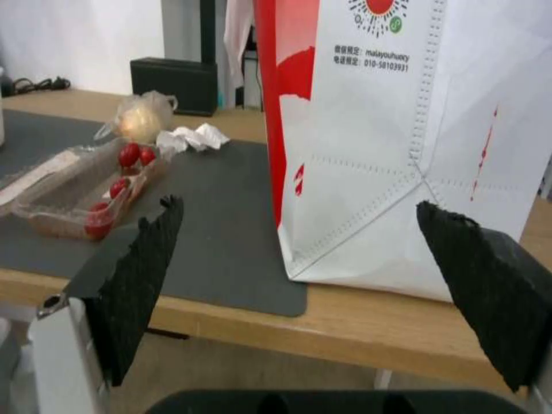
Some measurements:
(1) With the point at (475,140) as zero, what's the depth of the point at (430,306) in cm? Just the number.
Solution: 5.9
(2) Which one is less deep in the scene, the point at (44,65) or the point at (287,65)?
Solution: point at (287,65)
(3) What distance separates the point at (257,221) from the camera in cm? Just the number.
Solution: 35.9
